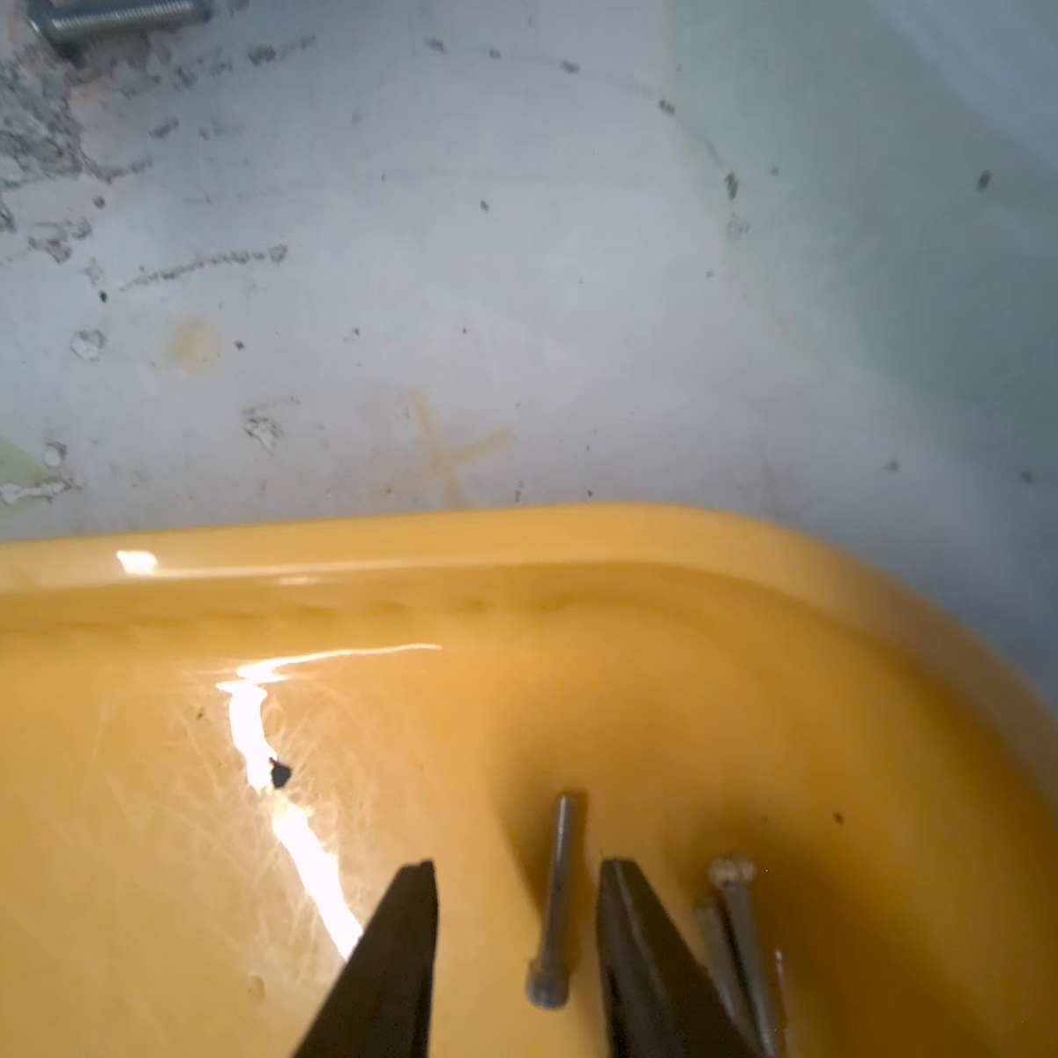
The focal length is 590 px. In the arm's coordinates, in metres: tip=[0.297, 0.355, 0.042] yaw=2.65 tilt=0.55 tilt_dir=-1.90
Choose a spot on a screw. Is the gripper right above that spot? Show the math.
Screw: at (548, 975)
Spot straight below the gripper: (518, 825)
Error right in the picture ≈ 0.006 m
Error up in the picture ≈ -0.026 m
Picture right, in the arm's axes = (cos(yaw), sin(yaw)) = (cos(2.65), sin(2.65)) = (-0.882, 0.472)
Picture up, in the arm's axes = (-sin(yaw), cos(yaw)) = (-0.472, -0.882)
Move = error right × picture right + error up × picture up = 0.006 × (-0.882, 0.472) + (-0.026) × (-0.472, -0.882) = (0.007, 0.026) m
Target = tip + move = (0.297, 0.355) + (0.007, 0.026) = (0.304, 0.381) m
Length of the move = √(0.007² + 0.026²) = 0.027 m
Lined up (within 0.02 m)? 0.027 ≥ 0.02, so no
